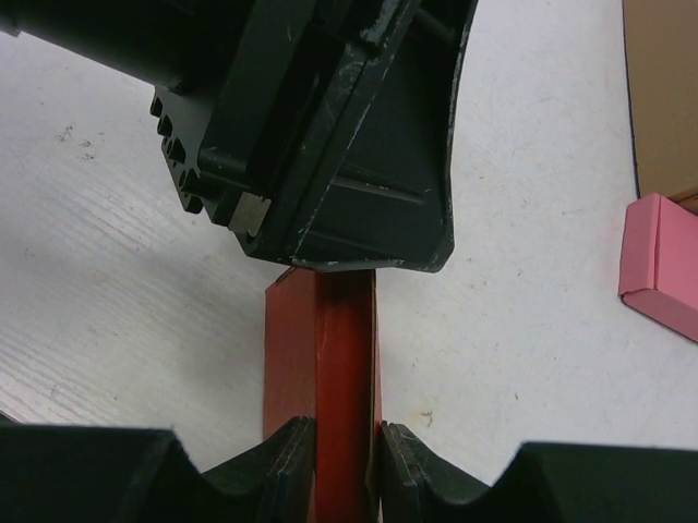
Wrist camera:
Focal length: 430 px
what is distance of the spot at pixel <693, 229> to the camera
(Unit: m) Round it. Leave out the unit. 0.30
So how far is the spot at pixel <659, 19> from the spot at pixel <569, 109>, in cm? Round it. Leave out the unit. 11
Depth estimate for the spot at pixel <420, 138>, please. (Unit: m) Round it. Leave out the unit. 0.11
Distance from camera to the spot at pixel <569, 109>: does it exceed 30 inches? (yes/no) No.
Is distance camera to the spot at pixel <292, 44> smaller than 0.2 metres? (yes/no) Yes.
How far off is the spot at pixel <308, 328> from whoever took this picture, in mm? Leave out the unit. 140
